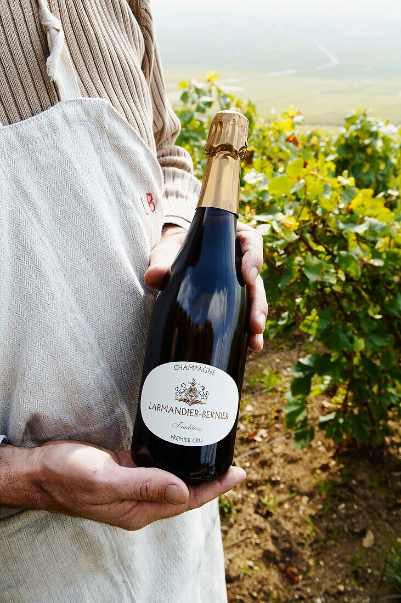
- Which is further into the scene, the champagne bottle or the surface at x=81, y=472?
1) the champagne bottle 2) the surface at x=81, y=472
- 1) the champagne bottle
- So how far away from us is the white oval bottle label in this picture?
1) 105 centimetres 2) 208 centimetres 3) 53 centimetres 4) 27 centimetres
- 3) 53 centimetres
- Compute the depth of the surface at x=60, y=141 in camera coordinates.
1) 53 centimetres 2) 113 centimetres
- 1) 53 centimetres
- How far away from the viewer does the surface at x=136, y=309 sit?
1) 275 centimetres 2) 57 centimetres 3) 125 centimetres
- 2) 57 centimetres
- Say the depth of the surface at x=83, y=421.
1) 55 centimetres 2) 13 centimetres 3) 113 centimetres 4) 27 centimetres
- 1) 55 centimetres
